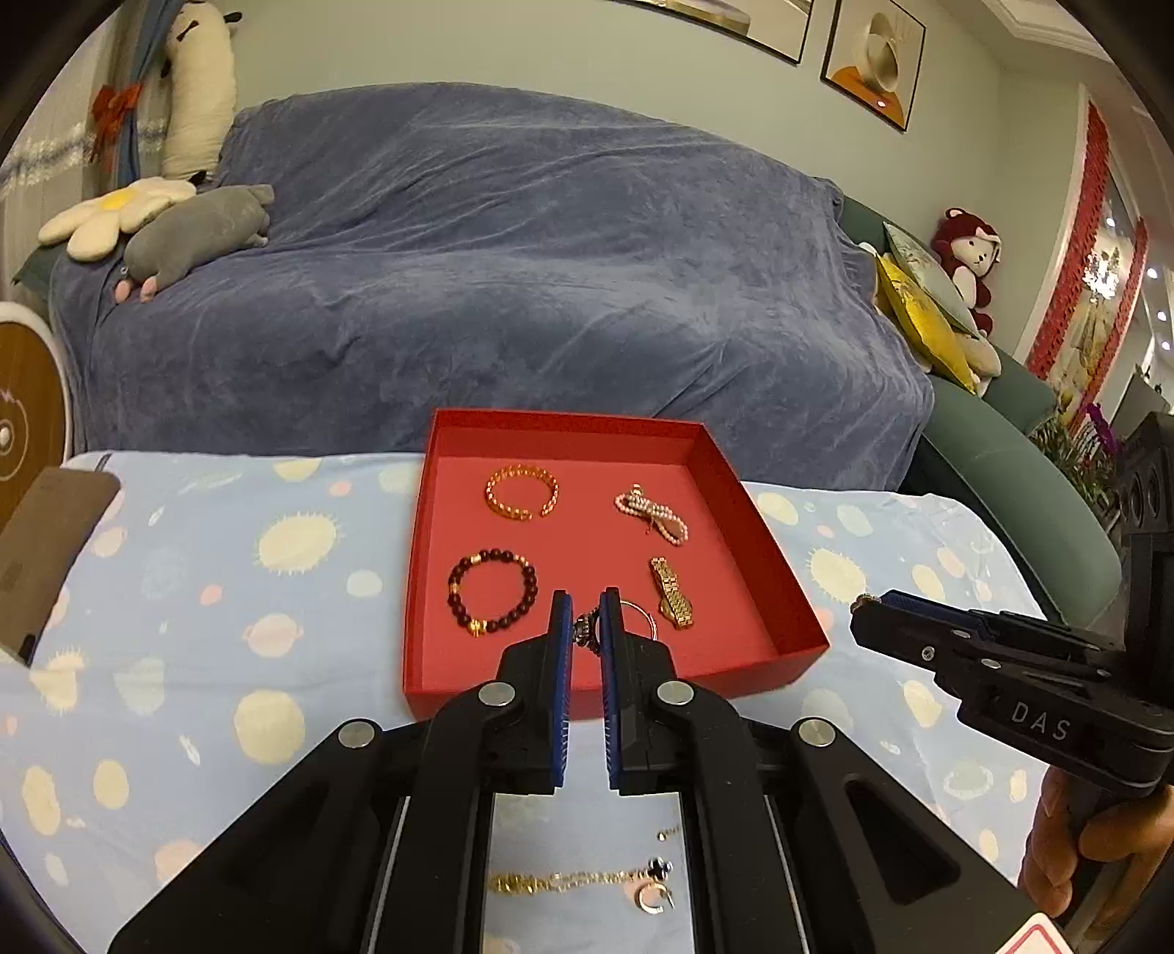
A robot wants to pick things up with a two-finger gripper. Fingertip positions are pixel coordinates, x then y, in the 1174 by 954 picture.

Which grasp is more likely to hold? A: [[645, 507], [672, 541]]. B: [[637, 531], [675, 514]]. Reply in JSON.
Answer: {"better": "B", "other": "too_narrow"}

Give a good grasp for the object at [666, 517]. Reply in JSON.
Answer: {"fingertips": [[639, 536], [661, 499]]}

